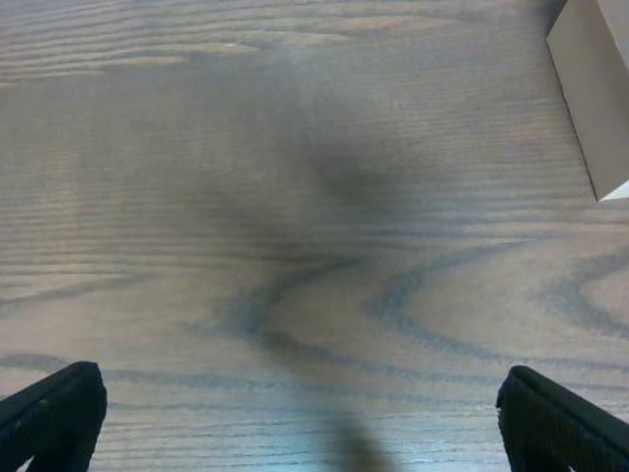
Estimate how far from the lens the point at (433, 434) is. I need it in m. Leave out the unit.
0.247
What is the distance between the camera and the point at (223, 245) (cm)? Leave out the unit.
29.5
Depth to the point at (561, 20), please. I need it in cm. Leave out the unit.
30.1
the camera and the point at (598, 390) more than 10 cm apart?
Yes
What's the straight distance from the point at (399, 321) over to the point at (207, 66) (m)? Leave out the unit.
0.251
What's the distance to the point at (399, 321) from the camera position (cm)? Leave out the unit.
26.9
